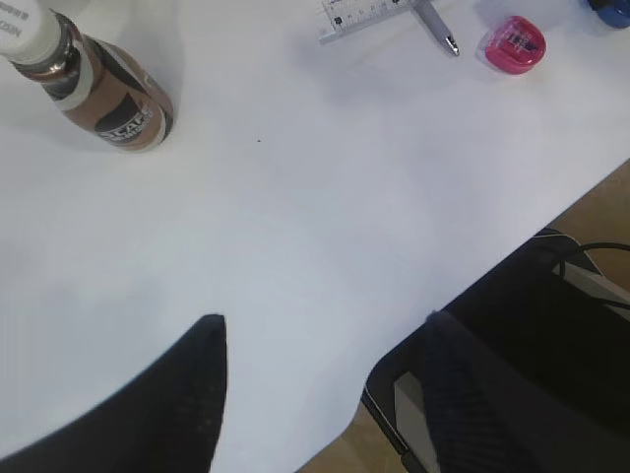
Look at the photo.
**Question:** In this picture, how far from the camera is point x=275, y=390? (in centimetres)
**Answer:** 37.5

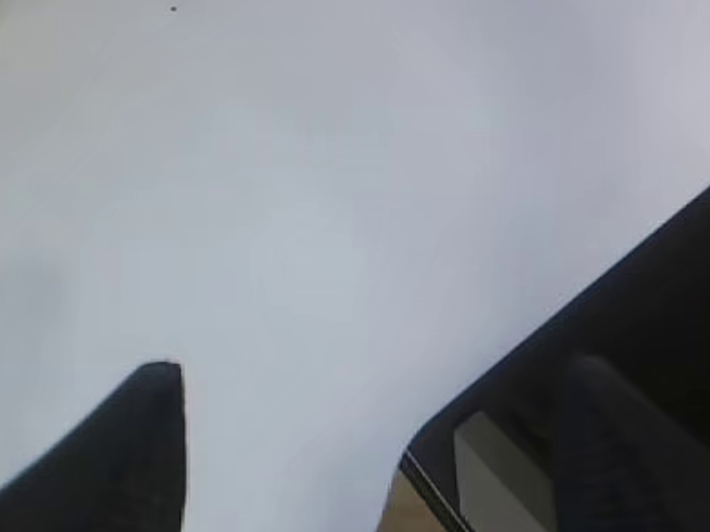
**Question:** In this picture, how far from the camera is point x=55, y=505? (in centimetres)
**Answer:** 8.4

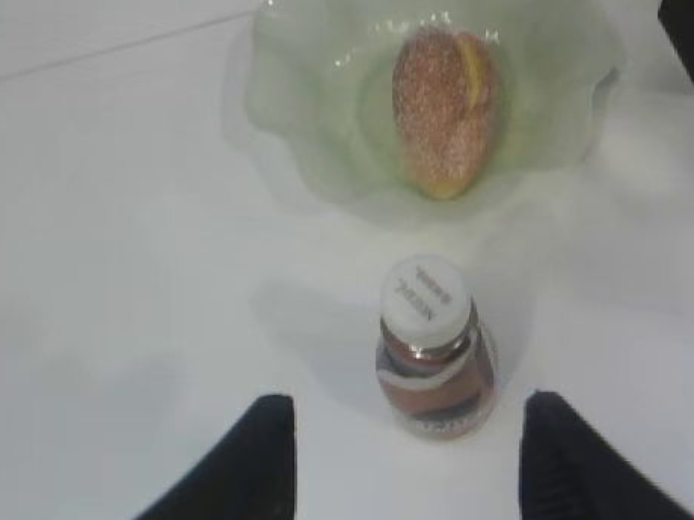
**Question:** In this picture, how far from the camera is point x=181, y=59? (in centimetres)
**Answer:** 53.1

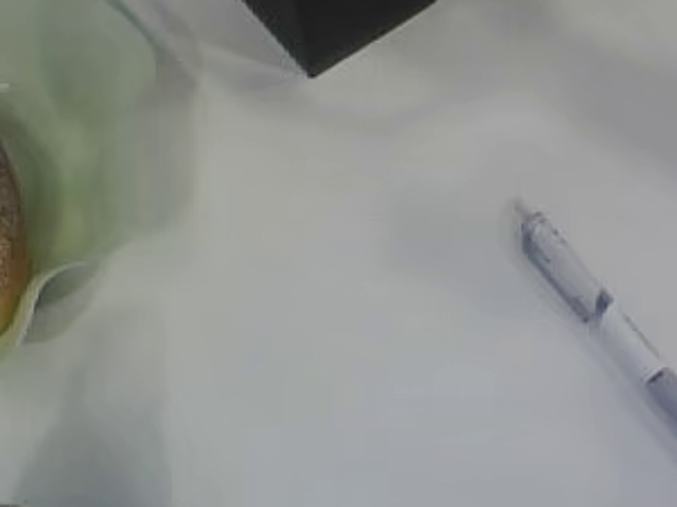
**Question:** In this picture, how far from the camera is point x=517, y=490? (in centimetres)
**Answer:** 41.0

